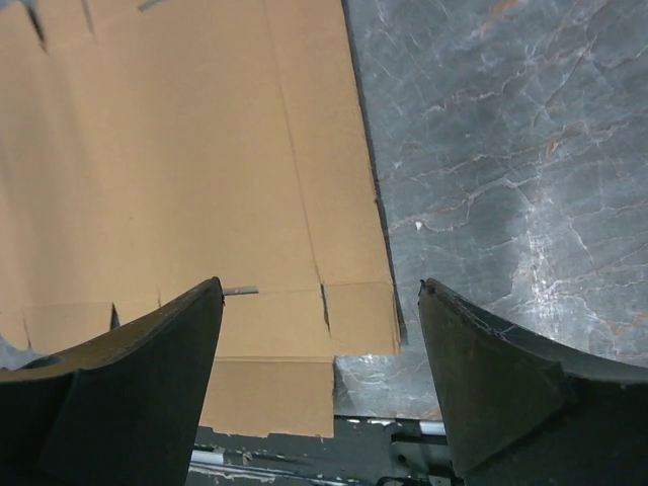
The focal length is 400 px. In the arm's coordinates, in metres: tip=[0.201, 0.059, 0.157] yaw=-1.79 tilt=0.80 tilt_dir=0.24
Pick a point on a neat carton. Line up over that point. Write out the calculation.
Neat carton: pixel (183, 144)
Spot straight below the gripper: (406, 232)
Offset right in the picture ≈ -0.199 m
Offset up in the picture ≈ 0.065 m
Picture right, in the arm's axes = (cos(yaw), sin(yaw)) = (cos(-1.79), sin(-1.79)) = (-0.217, -0.976)
Picture up, in the arm's axes = (-sin(yaw), cos(yaw)) = (0.976, -0.217)
Move = offset right × picture right + offset up × picture up = -0.199 × (-0.217, -0.976) + 0.065 × (0.976, -0.217) = (0.107, 0.180) m
New position = tip + move = (0.201, 0.059) + (0.107, 0.180) = (0.308, 0.239) m
Distance to move = √(0.107² + 0.180²) = 0.209 m
Lined up already (within 0.02 m)? 0.209 ≥ 0.02, so no
